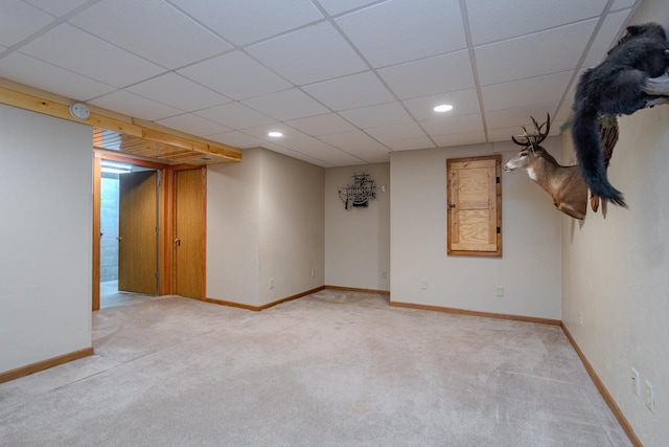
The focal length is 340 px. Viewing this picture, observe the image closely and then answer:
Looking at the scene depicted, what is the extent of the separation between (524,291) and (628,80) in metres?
3.67

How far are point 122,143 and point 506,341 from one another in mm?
4877

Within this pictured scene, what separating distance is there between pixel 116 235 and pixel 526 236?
801 centimetres

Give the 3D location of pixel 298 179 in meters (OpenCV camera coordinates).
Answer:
(-0.61, -0.75, 5.72)

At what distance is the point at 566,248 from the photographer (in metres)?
3.96

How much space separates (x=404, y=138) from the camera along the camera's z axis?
4.32 meters

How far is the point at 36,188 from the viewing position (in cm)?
281

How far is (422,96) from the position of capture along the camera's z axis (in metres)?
2.91

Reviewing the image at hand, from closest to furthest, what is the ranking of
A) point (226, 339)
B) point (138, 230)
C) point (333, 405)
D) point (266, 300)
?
1. point (333, 405)
2. point (226, 339)
3. point (266, 300)
4. point (138, 230)

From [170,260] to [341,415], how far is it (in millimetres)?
4577

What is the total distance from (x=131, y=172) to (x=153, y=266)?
68.9 inches

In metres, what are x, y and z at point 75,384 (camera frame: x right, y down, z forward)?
(-2.00, 1.24, 2.60)

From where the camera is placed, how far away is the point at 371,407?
7.50 ft

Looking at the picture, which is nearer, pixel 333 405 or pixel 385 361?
pixel 333 405

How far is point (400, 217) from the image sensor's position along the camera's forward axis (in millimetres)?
5094

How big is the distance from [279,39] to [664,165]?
2087 mm

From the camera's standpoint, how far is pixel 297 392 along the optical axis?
2.50 m

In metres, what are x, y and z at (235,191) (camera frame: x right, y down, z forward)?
(-1.49, -0.49, 5.06)

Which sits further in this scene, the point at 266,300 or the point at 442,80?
the point at 266,300

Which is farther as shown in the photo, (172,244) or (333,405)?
(172,244)

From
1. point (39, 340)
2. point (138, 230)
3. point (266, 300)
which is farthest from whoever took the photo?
point (138, 230)

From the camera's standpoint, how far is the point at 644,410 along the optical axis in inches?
70.4

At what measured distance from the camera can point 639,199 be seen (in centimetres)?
185
